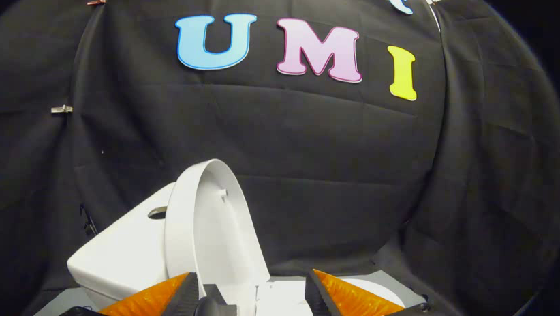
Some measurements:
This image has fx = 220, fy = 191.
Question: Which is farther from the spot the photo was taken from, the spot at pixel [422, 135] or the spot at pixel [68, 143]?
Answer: The spot at pixel [422, 135]

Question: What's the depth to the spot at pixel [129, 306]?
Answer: 7.5cm

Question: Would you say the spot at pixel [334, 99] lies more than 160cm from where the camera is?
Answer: No

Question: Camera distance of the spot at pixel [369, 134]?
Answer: 87.8cm

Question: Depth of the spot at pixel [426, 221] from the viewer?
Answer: 96.4cm

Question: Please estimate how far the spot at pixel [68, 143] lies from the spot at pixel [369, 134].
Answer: 132.1cm

